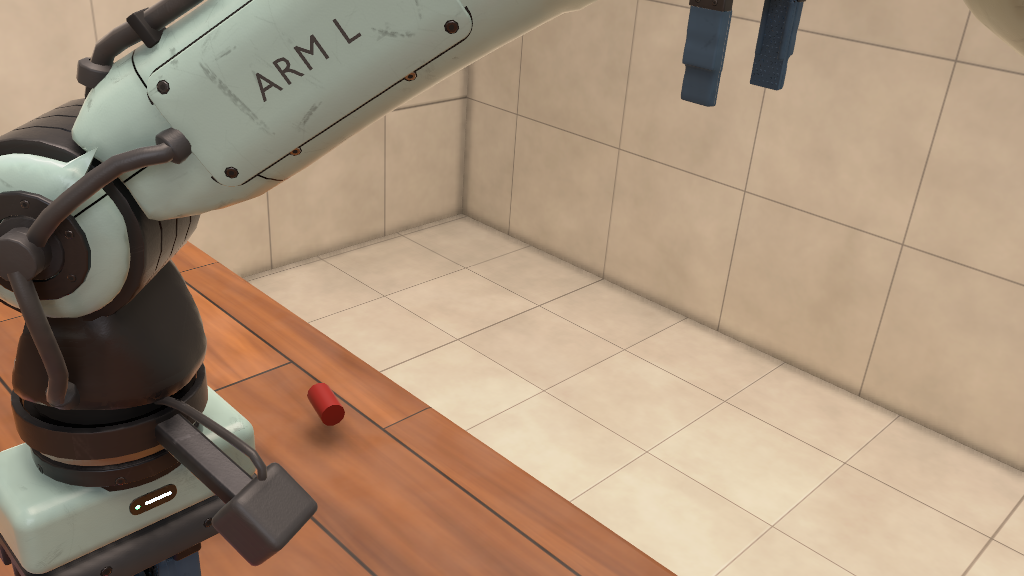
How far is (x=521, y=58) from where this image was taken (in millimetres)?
2595

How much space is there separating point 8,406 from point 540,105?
2.106 m

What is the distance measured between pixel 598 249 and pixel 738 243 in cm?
47.4

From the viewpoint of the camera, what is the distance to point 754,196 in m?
2.167

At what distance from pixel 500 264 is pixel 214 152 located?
93.49 inches

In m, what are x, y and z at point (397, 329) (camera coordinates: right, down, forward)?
(-0.293, 0.106, 2.255)

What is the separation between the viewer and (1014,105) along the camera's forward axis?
5.595 ft

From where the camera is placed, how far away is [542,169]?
2.658 m

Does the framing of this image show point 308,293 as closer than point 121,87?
No

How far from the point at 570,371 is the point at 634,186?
597mm

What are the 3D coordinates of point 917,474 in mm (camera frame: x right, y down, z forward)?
(853, 392, 1855)

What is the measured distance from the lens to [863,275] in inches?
79.58

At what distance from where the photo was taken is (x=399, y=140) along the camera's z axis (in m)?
2.676

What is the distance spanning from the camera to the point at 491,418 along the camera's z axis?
76.09 inches

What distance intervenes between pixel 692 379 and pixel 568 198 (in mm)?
735

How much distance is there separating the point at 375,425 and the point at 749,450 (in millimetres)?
1414

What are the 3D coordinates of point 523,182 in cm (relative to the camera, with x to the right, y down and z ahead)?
(3.6, -32.7, 273.2)

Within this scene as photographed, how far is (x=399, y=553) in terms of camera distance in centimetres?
52.6

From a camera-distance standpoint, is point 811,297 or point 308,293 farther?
point 308,293

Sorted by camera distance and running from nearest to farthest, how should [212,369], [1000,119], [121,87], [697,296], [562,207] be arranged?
[121,87], [212,369], [1000,119], [697,296], [562,207]

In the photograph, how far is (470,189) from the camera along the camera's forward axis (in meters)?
2.920

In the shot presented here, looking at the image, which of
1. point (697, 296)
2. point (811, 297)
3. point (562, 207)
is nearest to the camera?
point (811, 297)

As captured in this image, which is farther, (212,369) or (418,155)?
(418,155)
